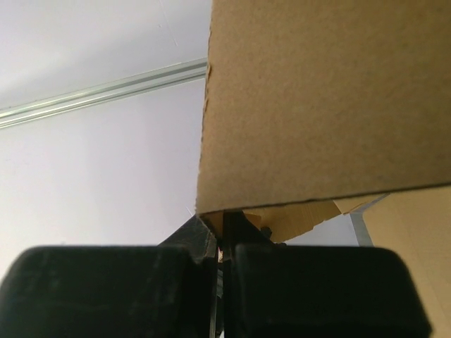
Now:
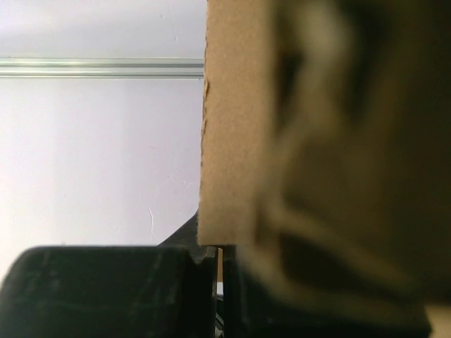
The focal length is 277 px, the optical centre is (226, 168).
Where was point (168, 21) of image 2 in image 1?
[168, 31]
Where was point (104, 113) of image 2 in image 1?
[128, 131]
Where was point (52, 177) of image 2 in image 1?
[95, 199]
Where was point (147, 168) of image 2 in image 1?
[178, 172]
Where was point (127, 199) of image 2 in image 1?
[166, 204]
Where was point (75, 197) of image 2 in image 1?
[119, 213]
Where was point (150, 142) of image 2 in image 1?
[175, 148]
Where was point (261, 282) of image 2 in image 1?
on the gripper
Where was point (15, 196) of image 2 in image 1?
[68, 223]
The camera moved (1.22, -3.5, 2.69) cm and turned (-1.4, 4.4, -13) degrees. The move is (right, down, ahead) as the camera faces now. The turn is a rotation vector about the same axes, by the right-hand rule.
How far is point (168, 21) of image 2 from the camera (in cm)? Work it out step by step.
Match in image 1: (168, 31)
Lens distortion: small
With the camera's turn undone = (168, 31) rotated by (1.4, -4.4, 13) degrees = (179, 8)
Shift in y = 8 - 21 = -13 px
Pixels from centre = 8 - 168 = -160 px
Depth = (focal length * move down - pixels from centre * move ahead) / shift = (277 * (-3.5) - (-160) * 2.69) / (-13) = (-969.5 - (-430.4)) / (-13) = -539.1 / (-13) = 41.5 cm
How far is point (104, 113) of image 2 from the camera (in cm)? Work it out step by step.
Match in image 1: (128, 131)
Lens distortion: small
With the camera's turn undone = (128, 131) rotated by (1.4, -4.4, 13) degrees = (115, 99)
Shift in y = 99 - 113 = -14 px
Pixels from centre = 99 - 168 = -69 px
Depth = (focal length * move down - pixels from centre * move ahead) / shift = (277 * (-3.5) - (-69) * 2.69) / (-14) = (-969.5 - (-185.61)) / (-14) = -783.89 / (-14) = 56.0 cm
